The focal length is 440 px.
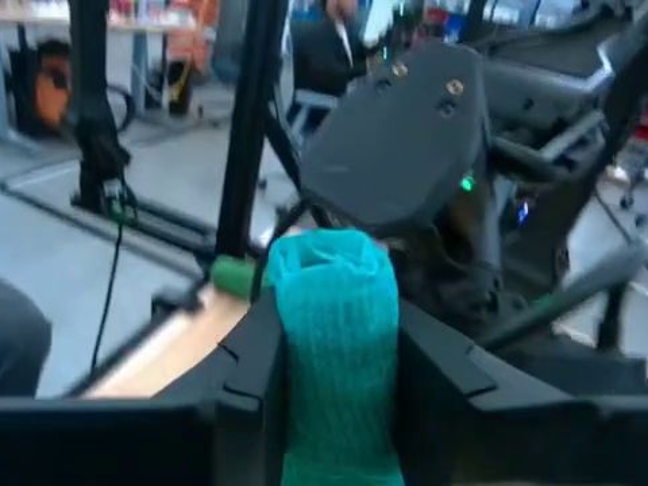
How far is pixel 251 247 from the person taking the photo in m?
0.635

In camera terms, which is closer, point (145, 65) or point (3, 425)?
point (3, 425)

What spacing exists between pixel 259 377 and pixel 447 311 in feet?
0.496

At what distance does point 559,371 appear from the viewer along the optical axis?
0.543 ft

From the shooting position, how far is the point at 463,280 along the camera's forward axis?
0.204m

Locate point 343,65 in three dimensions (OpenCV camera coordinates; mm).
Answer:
(100, -950, 2357)

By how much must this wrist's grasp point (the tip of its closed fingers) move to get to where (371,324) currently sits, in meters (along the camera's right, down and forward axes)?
(0.007, -0.003, -0.027)

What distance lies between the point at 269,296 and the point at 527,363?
0.114 m

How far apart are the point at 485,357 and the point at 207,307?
0.498m

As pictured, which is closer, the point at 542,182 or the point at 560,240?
the point at 542,182

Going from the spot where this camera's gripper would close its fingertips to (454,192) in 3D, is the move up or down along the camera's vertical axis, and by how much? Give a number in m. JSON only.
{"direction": "up", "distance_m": 0.036}

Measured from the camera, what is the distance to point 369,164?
16.3cm

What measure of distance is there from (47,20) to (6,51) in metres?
0.487

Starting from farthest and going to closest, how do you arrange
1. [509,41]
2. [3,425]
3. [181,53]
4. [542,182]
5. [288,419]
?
[181,53] > [509,41] > [542,182] > [288,419] > [3,425]

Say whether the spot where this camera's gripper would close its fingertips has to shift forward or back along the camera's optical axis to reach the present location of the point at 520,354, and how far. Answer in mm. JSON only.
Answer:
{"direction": "forward", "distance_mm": 57}

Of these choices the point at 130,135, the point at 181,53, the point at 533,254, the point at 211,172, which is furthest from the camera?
the point at 181,53

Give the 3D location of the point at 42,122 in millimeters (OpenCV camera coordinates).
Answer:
(-1965, -843, 2895)

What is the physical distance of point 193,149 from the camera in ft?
11.095

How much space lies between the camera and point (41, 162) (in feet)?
8.603

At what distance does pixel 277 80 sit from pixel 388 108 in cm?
38.4

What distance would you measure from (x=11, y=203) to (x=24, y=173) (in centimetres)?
41.6

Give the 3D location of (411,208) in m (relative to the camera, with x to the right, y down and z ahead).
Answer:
(0.029, -0.012, 0.152)

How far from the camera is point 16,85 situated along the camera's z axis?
2764 millimetres

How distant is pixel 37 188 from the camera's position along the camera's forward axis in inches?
92.34

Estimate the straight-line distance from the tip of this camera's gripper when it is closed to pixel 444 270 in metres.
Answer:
0.108

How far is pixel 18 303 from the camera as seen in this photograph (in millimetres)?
598

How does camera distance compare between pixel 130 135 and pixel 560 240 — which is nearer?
pixel 560 240
